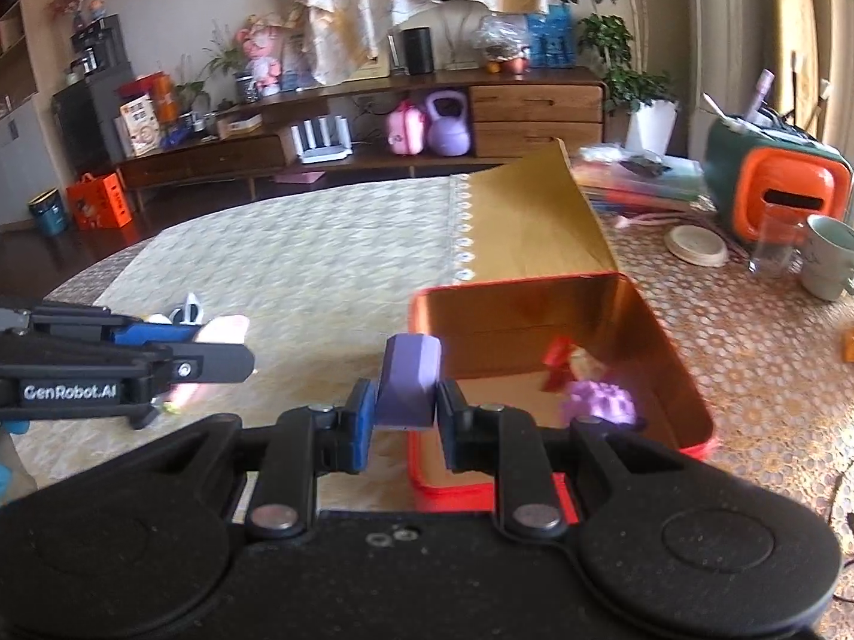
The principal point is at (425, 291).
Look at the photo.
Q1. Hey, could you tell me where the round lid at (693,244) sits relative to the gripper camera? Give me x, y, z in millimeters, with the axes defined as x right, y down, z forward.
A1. 343, -48, 457

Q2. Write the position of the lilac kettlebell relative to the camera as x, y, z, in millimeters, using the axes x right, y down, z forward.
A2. 155, -587, 1699

